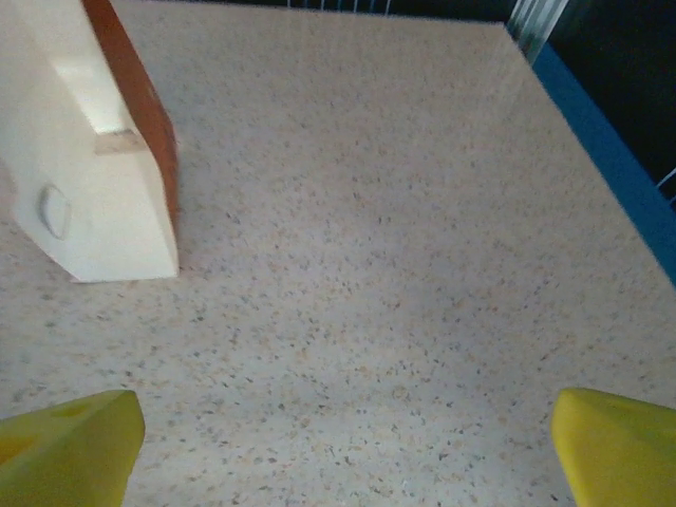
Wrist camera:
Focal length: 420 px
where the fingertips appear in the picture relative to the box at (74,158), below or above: below
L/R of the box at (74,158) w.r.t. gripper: left
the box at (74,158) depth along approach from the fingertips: 18.1 cm
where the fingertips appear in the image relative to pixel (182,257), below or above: below
